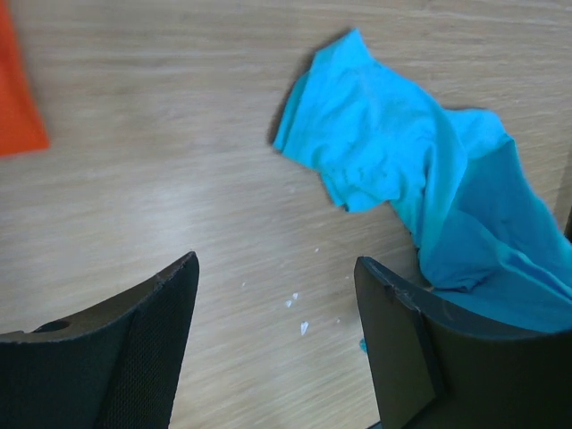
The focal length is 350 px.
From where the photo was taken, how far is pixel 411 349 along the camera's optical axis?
3.36 inches

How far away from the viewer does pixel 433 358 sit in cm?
7.4

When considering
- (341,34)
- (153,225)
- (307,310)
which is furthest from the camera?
(307,310)

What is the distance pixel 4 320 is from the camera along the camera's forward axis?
236 mm

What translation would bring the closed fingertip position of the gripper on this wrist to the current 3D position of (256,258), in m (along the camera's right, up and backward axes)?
(-0.025, -0.020, -0.171)

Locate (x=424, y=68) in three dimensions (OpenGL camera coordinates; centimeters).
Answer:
(13.8, 14.9, -34.9)

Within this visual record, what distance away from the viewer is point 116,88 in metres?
0.228

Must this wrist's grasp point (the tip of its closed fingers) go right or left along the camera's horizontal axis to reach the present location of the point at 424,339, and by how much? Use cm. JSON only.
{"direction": "right", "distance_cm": 3.4}

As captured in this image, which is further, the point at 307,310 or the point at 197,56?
the point at 307,310

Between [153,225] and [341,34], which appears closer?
[153,225]

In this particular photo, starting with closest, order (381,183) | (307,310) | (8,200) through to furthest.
(8,200)
(381,183)
(307,310)

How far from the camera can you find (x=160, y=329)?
0.101m

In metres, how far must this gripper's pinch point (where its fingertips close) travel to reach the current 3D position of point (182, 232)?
0.152

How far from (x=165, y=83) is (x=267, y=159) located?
0.320 feet

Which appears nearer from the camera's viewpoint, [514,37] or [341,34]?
[341,34]

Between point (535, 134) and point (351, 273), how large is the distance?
0.343m

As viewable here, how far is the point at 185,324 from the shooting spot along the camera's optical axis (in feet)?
0.417

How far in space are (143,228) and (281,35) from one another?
18.2 centimetres

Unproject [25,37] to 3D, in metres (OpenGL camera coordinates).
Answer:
(-0.149, 0.102, -0.198)

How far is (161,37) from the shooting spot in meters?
0.231

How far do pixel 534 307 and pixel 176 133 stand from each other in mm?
364

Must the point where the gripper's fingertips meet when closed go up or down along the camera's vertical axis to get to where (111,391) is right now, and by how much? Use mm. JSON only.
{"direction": "down", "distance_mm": 18}

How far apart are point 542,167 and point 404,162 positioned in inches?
12.98

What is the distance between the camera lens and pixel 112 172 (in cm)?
24.1

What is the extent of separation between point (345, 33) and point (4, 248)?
0.984 ft

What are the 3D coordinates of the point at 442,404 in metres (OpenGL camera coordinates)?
(0.032, -0.039, -0.071)

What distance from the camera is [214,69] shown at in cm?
25.3
